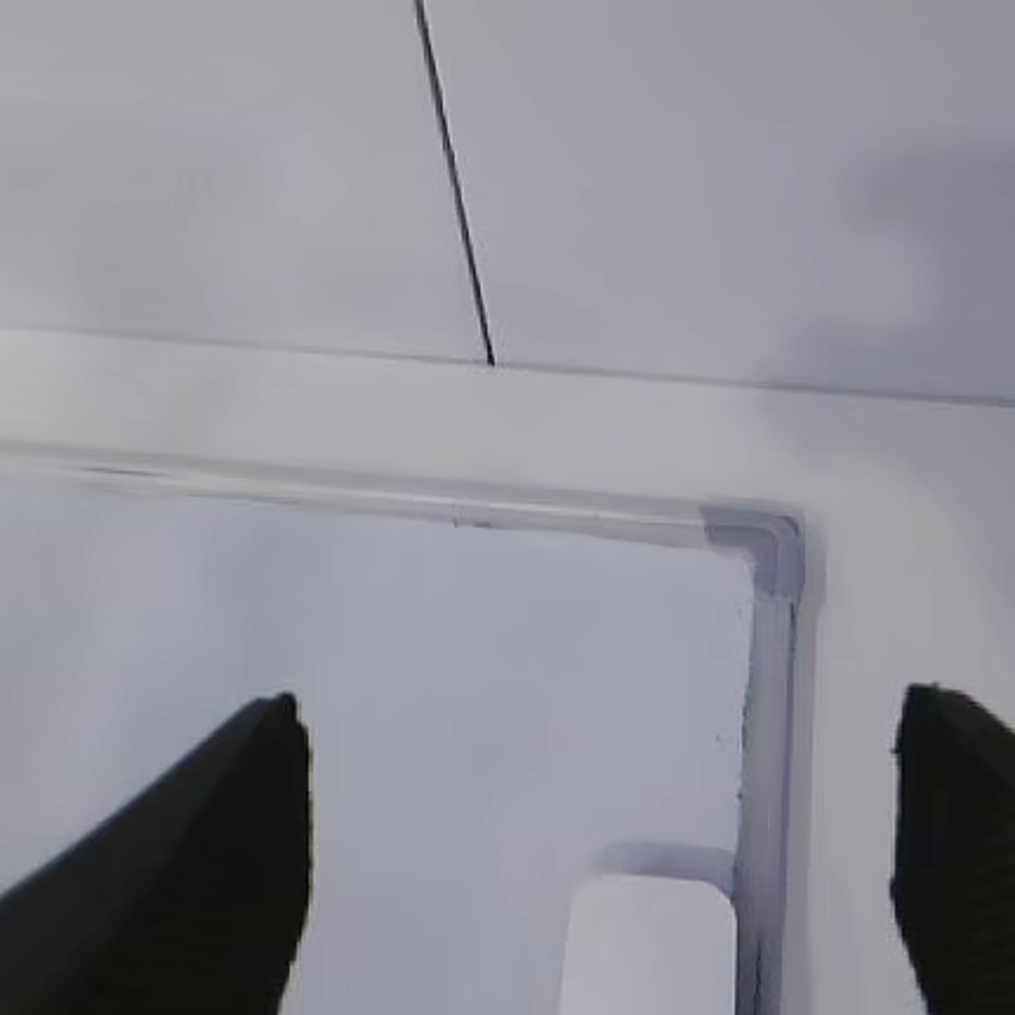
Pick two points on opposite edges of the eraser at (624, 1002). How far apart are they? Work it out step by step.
Actual size ~ 6.0 cm
Edges: (562, 1001), (733, 1005)
Size in the image = sqrt((733 - 562)**2 + (1005 - 1001)**2) = 171 px
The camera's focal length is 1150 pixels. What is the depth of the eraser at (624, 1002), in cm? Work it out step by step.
Depth = focal length * actual size / size in the image = 1150 * 6.0 / 171 = 40.4 cm
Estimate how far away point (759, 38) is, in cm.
42.8
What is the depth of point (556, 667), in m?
0.510
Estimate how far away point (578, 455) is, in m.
0.580
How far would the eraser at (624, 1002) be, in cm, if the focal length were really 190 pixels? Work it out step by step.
Depth = focal length * actual size / size in the image = 190 * 6.0 / 171 = 6.7 cm
